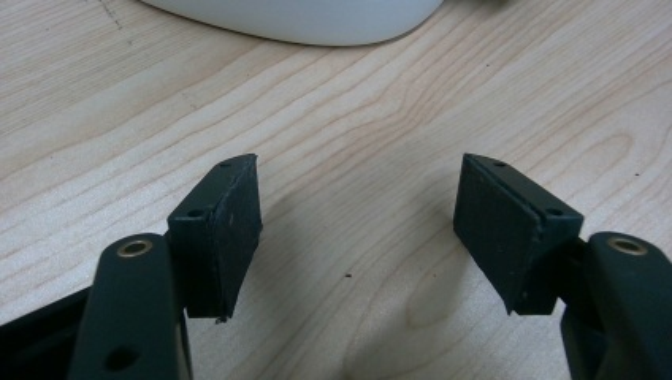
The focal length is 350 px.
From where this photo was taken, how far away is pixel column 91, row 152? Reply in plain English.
Pixel column 91, row 152 has a depth from the camera of 0.117m.
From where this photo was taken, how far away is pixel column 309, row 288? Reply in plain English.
Pixel column 309, row 288 has a depth from the camera of 0.098m.
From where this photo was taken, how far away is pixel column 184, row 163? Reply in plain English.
Pixel column 184, row 163 has a depth from the camera of 0.116m.
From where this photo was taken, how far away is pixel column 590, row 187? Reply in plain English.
Pixel column 590, row 187 has a depth from the camera of 0.113m.
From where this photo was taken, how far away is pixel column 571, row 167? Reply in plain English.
Pixel column 571, row 167 has a depth from the camera of 0.117m.
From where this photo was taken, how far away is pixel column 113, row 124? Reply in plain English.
Pixel column 113, row 124 has a depth from the camera of 0.122m.
